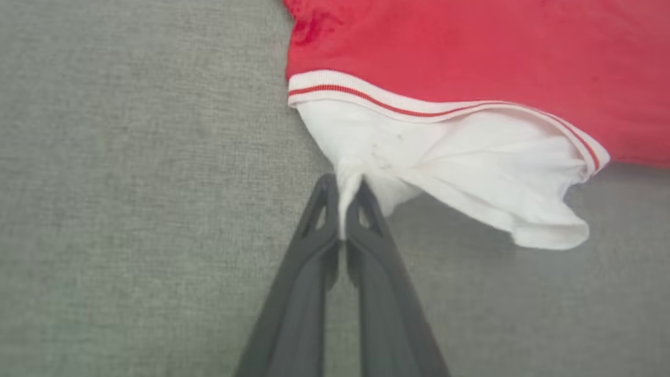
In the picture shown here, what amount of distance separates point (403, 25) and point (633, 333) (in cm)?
21.0

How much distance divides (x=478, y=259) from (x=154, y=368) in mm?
140

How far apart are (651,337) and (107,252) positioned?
0.255 meters

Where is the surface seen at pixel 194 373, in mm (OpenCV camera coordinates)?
(-50, 66, 131)

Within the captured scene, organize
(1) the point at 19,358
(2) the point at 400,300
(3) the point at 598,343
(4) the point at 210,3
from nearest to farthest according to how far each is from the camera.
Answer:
1. (2) the point at 400,300
2. (1) the point at 19,358
3. (3) the point at 598,343
4. (4) the point at 210,3

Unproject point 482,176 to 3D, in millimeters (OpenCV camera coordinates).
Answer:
(59, -5, 135)

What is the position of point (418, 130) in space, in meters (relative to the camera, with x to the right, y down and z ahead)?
(0.041, -0.029, 0.167)

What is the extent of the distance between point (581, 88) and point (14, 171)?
1.020ft

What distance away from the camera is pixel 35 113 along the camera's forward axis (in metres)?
0.152

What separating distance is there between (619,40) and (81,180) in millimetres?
369

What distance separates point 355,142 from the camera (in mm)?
155

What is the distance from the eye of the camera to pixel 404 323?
6.4 centimetres

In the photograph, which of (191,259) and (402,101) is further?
(402,101)

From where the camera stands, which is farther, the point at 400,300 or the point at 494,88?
the point at 494,88

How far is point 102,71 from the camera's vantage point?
164 millimetres

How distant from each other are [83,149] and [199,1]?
0.343 ft

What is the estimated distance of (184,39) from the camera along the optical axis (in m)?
0.179

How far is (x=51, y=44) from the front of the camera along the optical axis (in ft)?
0.546

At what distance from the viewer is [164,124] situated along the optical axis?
0.523 feet

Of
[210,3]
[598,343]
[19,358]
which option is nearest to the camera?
[19,358]

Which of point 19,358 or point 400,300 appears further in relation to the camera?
point 19,358

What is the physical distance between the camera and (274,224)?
0.504 feet

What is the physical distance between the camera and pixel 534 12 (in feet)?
0.796
